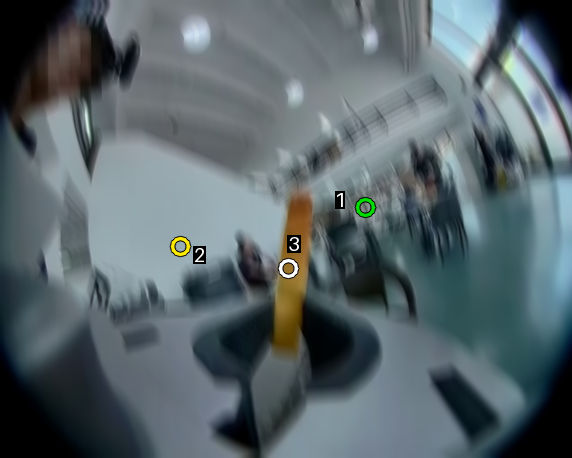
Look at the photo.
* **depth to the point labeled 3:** 0.10 meters
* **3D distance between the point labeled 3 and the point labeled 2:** 2.05 meters
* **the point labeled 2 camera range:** 1.55 meters
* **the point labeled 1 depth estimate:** 4.02 meters
